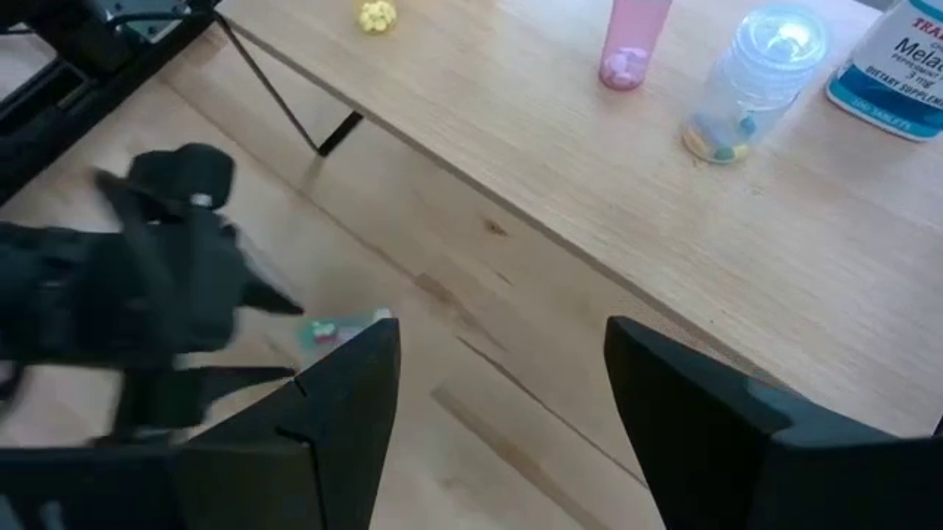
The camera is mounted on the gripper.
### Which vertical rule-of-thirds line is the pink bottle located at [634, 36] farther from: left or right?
left

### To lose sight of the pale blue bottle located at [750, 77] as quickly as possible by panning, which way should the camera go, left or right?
left

